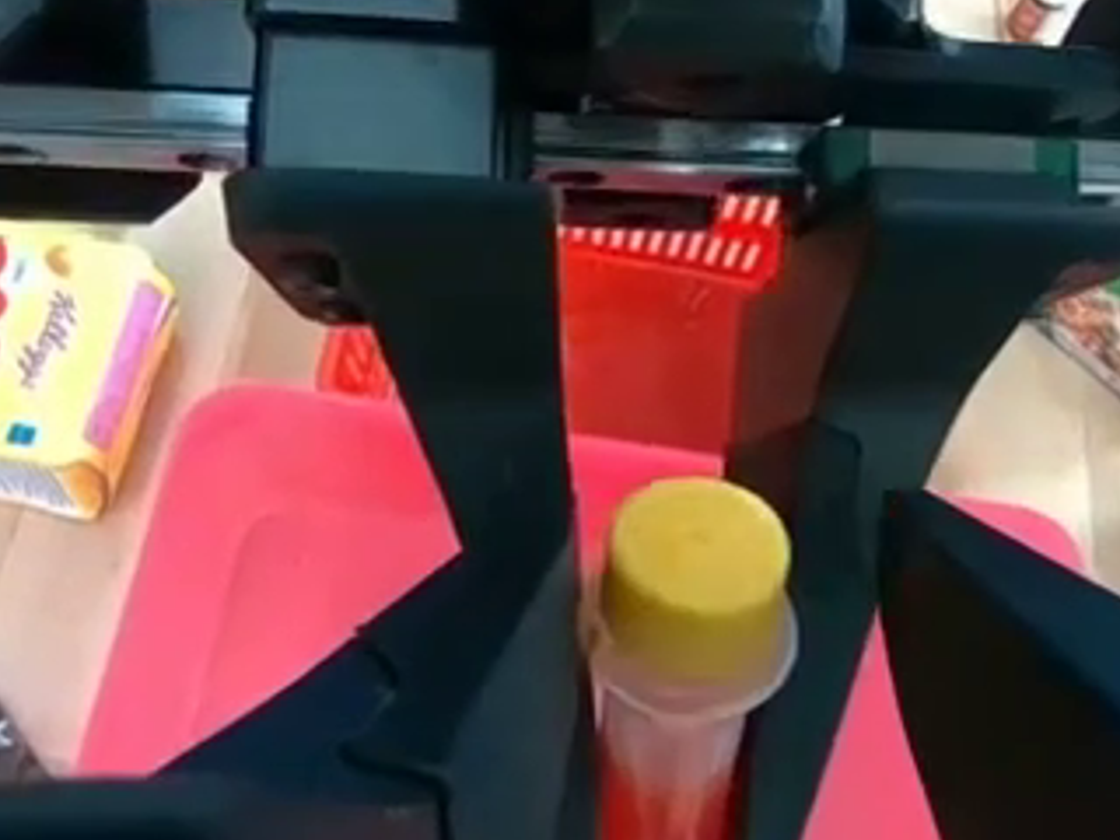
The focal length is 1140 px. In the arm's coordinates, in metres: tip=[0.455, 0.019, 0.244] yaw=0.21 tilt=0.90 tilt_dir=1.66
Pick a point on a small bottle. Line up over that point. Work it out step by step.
Small bottle: pixel (677, 698)
Where the gripper would land: (754, 549)
Error right in the image ≈ -0.008 m
Error up in the image ≈ -0.016 m
Image right, in the arm's axes = (cos(yaw), sin(yaw)) = (cos(0.21), sin(0.21)) = (0.978, 0.208)
Image up, in the arm's axes = (-sin(yaw), cos(yaw)) = (-0.208, 0.978)
Move = error right × image right + error up × image up = -0.008 × (0.978, 0.208) + (-0.016) × (-0.208, 0.978) = (-0.004, -0.017) m
Target = tip + move = (0.455, 0.019) + (-0.004, -0.017) = (0.451, 0.002) m
Distance to move = √((-0.004)² + (-0.017)²) = 0.017 m
Lined up already (within 0.02 m)? 0.017 < 0.02, so yes
